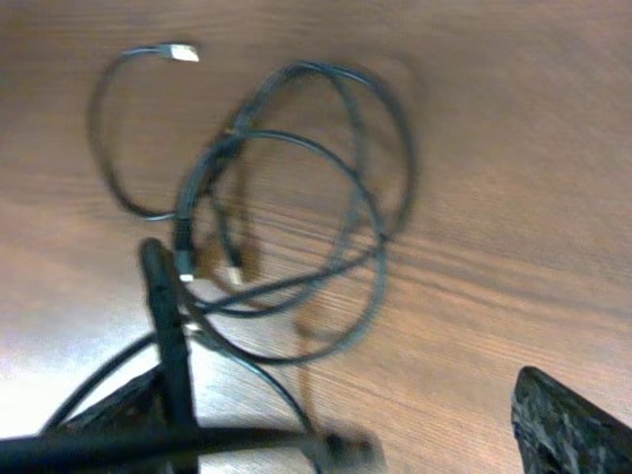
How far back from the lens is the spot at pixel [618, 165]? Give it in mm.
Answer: 215 millimetres.
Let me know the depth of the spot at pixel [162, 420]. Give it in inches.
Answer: 3.3 inches.
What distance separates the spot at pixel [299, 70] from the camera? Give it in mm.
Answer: 327 millimetres.
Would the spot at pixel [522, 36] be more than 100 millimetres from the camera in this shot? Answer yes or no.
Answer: Yes.
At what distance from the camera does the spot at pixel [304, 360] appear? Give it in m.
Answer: 0.298 metres.
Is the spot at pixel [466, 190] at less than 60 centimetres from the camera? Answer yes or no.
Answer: Yes.
